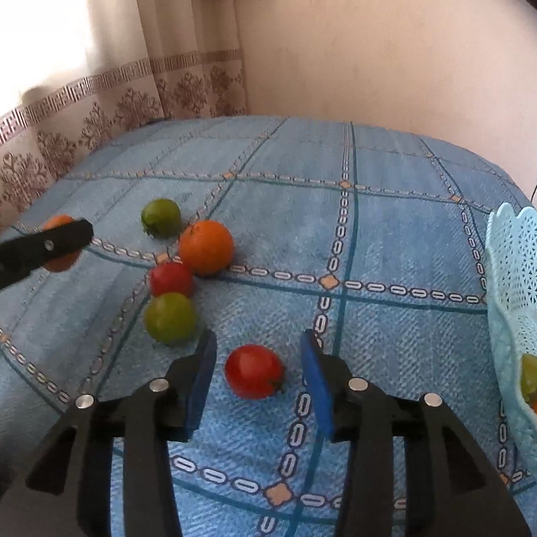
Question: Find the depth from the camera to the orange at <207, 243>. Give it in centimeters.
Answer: 16.1cm.

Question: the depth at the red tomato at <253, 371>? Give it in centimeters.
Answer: 10.4cm or so.

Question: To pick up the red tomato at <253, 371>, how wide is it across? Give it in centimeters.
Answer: I'd say 2.7cm.

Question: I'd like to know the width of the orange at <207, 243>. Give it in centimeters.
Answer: Just about 3.7cm.

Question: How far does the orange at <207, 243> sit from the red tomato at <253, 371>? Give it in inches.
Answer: The distance is about 3.5in.

